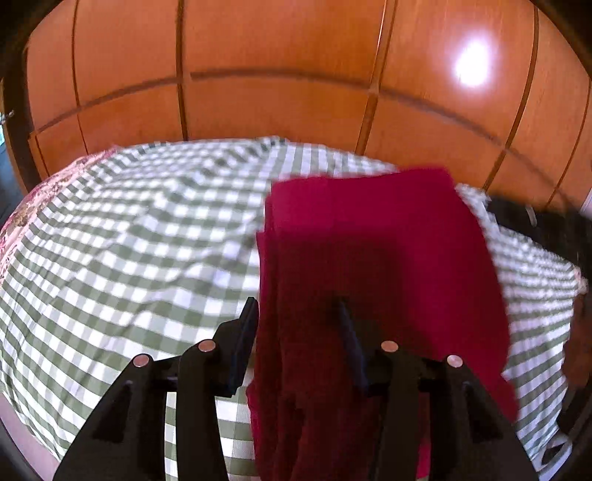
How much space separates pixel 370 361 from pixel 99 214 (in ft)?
1.169

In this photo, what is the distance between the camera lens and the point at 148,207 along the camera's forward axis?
0.814 ft

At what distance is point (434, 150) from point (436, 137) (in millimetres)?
33

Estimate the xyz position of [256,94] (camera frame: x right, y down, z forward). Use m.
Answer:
(-0.073, -0.303, 0.369)

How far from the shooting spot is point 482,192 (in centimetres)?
39.4

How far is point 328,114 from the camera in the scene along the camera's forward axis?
1.287 feet

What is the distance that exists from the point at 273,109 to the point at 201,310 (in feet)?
1.296

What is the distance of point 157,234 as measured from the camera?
227mm

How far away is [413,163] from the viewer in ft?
1.455

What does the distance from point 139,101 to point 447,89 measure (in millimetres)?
672

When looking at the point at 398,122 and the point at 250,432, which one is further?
the point at 398,122

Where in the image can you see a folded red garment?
(374, 259)

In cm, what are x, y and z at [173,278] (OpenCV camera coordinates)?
(-11.6, 2.8, 19.5)

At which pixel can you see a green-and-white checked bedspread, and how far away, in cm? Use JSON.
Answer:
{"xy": [129, 240], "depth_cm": 20.7}

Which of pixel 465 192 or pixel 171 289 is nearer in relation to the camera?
pixel 171 289

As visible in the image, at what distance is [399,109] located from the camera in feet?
1.183

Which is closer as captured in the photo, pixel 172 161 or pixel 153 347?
pixel 153 347

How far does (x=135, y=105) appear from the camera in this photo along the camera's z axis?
358 millimetres

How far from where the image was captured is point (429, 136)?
388 mm
